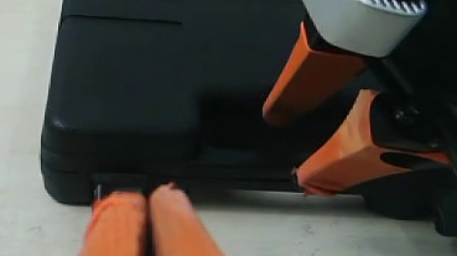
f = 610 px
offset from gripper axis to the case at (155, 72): right by 0.007 m, then down by 0.055 m
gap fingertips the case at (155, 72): 0.248 m
